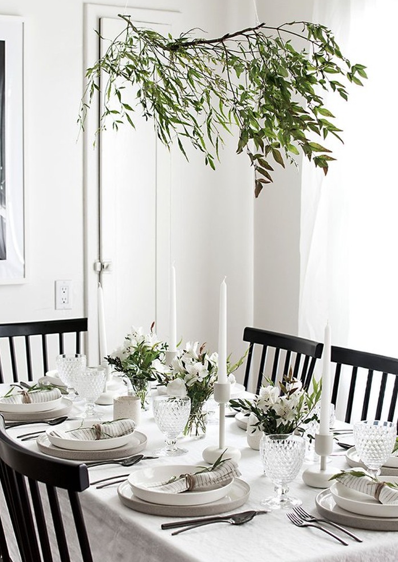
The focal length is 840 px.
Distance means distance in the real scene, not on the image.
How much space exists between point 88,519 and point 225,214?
8.52 ft

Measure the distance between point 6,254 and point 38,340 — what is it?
41 centimetres

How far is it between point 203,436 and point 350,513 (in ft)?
2.19

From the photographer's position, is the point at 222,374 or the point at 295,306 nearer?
the point at 222,374

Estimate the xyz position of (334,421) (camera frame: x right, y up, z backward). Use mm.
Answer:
(358, -372, -2216)

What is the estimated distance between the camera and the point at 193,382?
2053 mm

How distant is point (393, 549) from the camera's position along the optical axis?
1436 millimetres

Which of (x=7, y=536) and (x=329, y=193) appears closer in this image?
(x=7, y=536)

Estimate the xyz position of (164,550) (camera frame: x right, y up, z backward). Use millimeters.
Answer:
(-59, -457, -1423)

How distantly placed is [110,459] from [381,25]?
6.49ft

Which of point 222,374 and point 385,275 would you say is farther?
point 385,275

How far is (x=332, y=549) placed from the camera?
1400 mm

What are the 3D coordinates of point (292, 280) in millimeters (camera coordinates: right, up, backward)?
(433, 1, -3855)

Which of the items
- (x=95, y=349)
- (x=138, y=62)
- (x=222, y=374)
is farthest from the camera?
(x=95, y=349)

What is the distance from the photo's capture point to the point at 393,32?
3022 millimetres

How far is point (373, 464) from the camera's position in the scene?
172 cm

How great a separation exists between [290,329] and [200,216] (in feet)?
2.30

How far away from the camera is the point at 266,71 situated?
6.34 feet

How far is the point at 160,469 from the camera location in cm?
174

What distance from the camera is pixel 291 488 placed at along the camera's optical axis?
174 cm

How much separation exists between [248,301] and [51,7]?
1.66 m

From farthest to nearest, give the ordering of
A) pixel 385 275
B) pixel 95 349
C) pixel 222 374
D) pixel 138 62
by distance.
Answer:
1. pixel 95 349
2. pixel 385 275
3. pixel 138 62
4. pixel 222 374

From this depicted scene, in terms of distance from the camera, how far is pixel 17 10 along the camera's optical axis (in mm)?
3595
